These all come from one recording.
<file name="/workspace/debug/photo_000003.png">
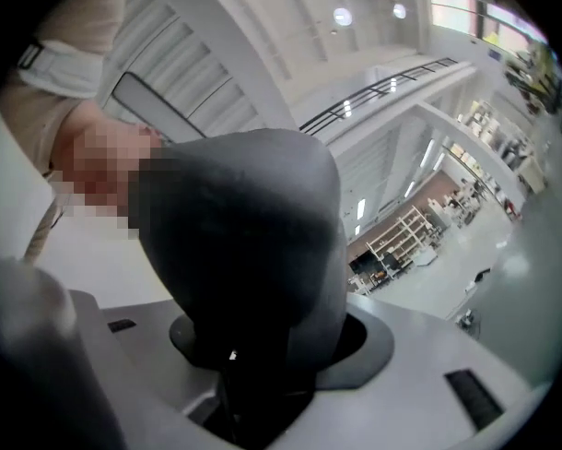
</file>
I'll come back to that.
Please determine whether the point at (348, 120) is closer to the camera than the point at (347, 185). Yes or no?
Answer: Yes
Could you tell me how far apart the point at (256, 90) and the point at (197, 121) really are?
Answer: Roughly 0.60 m.
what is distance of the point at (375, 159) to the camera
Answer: About 2.51 m from the camera.
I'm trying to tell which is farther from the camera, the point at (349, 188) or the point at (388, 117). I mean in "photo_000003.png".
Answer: I'd go with the point at (349, 188).
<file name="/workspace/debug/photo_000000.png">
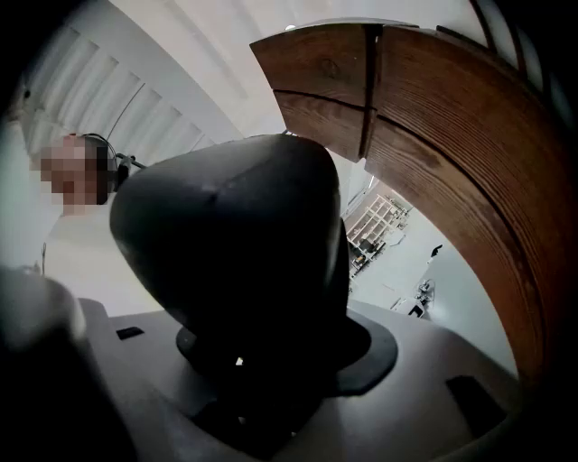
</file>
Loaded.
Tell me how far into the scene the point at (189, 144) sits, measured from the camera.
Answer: It's 1.04 m away.
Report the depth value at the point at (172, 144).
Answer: Approximately 0.92 m.
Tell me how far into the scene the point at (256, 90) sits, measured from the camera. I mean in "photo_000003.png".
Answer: Approximately 0.89 m.
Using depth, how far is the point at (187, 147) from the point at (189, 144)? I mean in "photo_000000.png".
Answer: roughly 0.03 m
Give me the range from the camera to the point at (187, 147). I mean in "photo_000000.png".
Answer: Around 1.05 m.
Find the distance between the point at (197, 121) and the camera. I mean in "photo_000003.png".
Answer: It's about 0.99 m away.
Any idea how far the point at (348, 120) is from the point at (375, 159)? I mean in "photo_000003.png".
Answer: That's roughly 1.32 m.
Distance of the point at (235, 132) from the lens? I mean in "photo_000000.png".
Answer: The camera is 1.10 m from the point at (235, 132).
